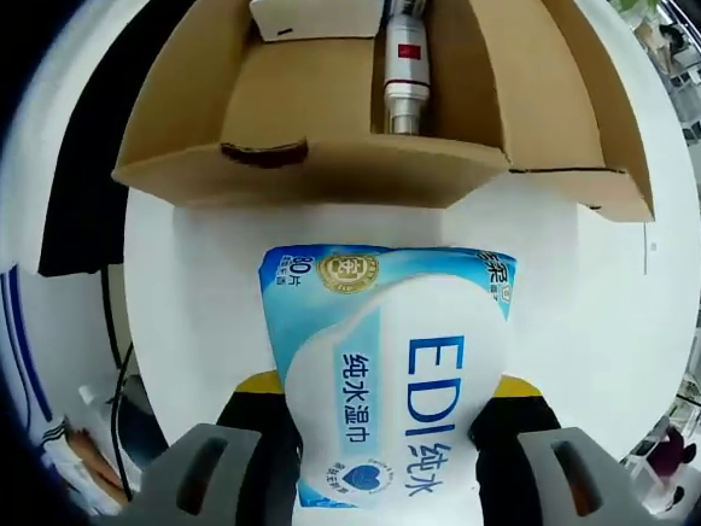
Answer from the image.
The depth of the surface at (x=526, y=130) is 0.06 m.
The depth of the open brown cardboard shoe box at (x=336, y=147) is 0.07 m.
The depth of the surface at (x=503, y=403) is 0.07 m.
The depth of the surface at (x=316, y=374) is 0.07 m.
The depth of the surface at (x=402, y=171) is 0.08 m.
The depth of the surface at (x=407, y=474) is 0.07 m.
